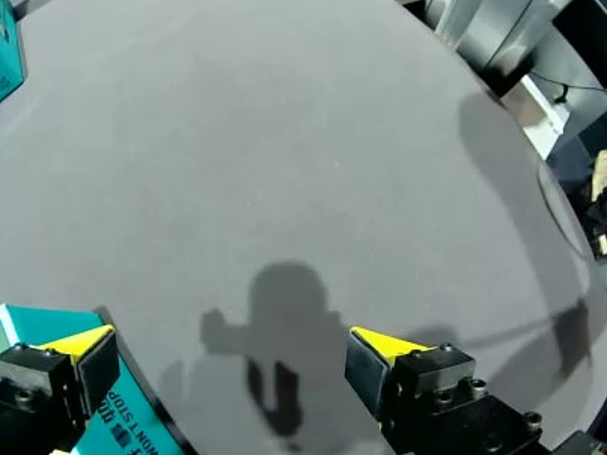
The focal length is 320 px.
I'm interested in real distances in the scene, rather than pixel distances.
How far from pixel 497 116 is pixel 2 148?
2.408ft

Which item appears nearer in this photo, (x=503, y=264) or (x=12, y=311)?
(x=12, y=311)

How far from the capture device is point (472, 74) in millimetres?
419

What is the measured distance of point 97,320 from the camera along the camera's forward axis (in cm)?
25.4

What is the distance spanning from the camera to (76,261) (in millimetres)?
274

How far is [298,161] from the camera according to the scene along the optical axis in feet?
1.101

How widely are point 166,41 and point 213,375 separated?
427mm

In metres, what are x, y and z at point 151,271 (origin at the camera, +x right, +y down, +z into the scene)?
(-0.147, 0.045, 0.285)

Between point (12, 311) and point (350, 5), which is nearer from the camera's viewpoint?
point (12, 311)

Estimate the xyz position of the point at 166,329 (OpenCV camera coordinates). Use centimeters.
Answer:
(-12.7, 9.9, 27.3)

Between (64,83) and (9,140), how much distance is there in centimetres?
11.7

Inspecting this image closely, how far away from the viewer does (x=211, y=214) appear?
0.308 metres

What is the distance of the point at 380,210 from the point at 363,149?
7.2cm

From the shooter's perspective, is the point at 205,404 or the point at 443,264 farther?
the point at 443,264

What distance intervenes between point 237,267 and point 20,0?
32.58 inches

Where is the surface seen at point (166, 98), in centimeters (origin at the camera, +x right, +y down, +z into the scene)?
(-16.1, -15.7, 33.7)

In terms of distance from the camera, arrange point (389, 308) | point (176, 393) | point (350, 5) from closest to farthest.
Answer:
point (176, 393) < point (389, 308) < point (350, 5)

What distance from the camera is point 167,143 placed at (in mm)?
322

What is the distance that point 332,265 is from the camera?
31.2 centimetres

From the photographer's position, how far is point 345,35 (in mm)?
400

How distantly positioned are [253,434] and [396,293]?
19.8 cm

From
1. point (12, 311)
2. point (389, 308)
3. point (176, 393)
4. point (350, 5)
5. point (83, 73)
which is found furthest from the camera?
point (350, 5)

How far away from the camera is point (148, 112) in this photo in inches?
12.96
